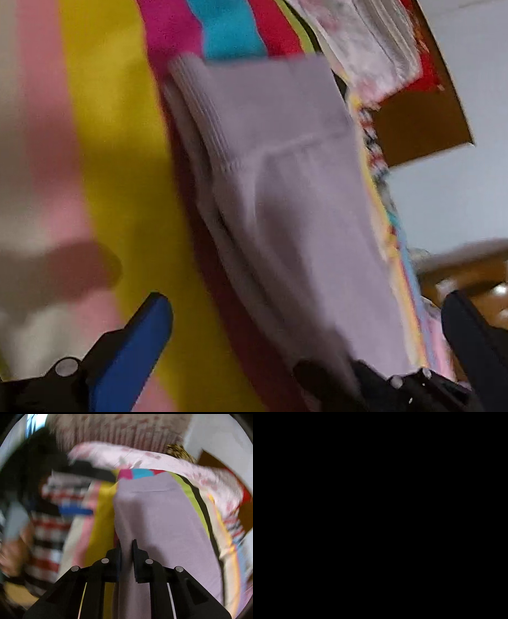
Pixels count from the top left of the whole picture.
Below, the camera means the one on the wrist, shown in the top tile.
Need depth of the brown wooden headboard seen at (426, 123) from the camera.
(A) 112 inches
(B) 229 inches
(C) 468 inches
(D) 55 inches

D

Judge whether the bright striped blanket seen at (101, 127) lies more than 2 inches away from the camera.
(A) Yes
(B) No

A

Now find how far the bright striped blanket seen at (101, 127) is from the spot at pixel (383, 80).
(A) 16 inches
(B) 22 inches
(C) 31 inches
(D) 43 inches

D

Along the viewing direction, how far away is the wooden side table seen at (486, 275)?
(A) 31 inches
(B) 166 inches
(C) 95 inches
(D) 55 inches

D

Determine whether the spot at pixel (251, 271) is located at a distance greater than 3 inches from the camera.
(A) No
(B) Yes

B

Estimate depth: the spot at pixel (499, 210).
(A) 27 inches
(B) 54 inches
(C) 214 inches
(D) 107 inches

B

